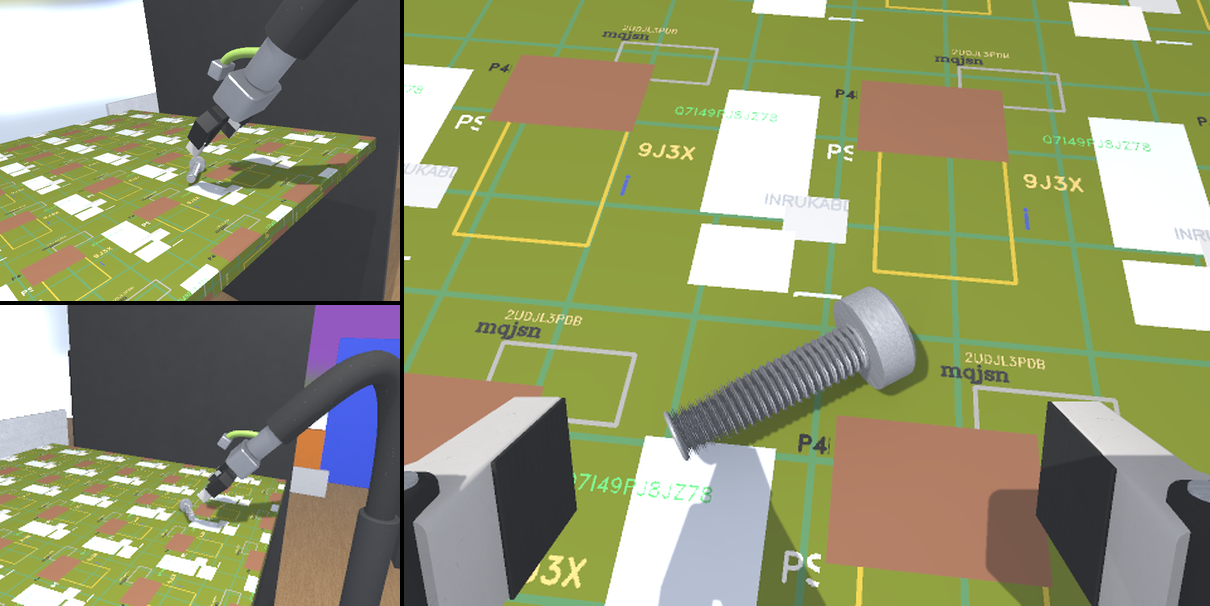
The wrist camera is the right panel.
Operator: How far does the camera sit from the point at column 1198, row 69?
Robot: 27.0 centimeters
Operator: Which is at a greater distance from the camera, the point at column 944, row 476 or the point at column 1184, row 231?
Robot: the point at column 1184, row 231
Operator: Find the depth of the point at column 733, row 43.
Robot: 27.5 centimeters
Operator: Which one is farther, camera-wise: the point at column 848, row 371 or the point at column 833, row 220?
Robot: the point at column 833, row 220
